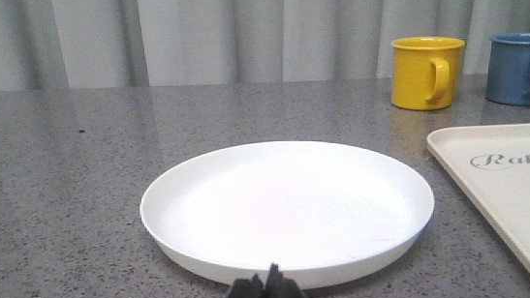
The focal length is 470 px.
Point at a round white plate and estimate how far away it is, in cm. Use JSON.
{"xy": [327, 211], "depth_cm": 32.2}
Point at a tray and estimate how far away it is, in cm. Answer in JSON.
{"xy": [514, 170], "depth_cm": 36.4}
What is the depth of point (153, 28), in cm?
67.8
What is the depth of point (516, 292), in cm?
23.7
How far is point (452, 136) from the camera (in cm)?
43.0
